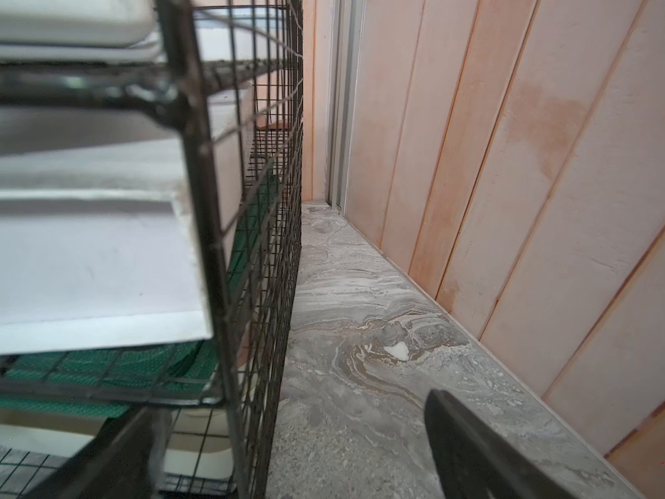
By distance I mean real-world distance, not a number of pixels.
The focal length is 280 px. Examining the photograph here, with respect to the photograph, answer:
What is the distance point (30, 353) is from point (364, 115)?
0.49 meters

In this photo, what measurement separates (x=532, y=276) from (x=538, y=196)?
0.07m

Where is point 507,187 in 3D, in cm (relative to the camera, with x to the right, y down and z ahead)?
(17.1, -5.7, 29.8)

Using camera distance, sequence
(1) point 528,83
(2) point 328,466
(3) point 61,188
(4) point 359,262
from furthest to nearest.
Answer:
1. (4) point 359,262
2. (1) point 528,83
3. (2) point 328,466
4. (3) point 61,188

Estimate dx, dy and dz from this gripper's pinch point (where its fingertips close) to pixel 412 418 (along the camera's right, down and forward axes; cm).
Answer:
(7.0, 7.0, 12.6)

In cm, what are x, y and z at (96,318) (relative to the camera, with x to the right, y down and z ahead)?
(-6.7, 1.8, 7.1)

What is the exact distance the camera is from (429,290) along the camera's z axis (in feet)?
1.38

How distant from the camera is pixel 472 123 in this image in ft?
1.04

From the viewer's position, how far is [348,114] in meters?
0.49

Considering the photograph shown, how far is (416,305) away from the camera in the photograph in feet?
1.07

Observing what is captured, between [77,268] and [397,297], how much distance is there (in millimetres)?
306

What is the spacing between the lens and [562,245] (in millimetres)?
268

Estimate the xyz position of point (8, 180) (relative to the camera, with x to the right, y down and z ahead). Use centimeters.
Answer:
(-7.5, -1.5, 5.6)

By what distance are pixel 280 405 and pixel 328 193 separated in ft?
1.35

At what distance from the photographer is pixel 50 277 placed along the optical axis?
6.5cm

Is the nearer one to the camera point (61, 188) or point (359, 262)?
point (61, 188)

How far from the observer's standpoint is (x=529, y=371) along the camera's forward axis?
1.019 ft

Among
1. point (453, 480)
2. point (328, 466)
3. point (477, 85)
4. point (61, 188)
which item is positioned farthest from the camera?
point (477, 85)

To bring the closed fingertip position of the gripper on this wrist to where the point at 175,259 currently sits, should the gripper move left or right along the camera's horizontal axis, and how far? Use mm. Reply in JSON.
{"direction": "left", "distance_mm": 29}

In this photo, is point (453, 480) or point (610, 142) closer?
point (453, 480)

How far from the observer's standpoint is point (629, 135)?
22.1cm

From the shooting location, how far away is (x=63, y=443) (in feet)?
0.45

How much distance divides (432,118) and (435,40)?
0.08 meters

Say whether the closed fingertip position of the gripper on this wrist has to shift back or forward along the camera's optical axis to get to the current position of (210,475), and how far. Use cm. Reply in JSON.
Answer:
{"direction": "forward", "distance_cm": 5.7}

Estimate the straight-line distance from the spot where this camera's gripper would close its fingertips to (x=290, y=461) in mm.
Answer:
123

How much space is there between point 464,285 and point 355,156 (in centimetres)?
27.8

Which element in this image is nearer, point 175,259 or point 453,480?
point 175,259
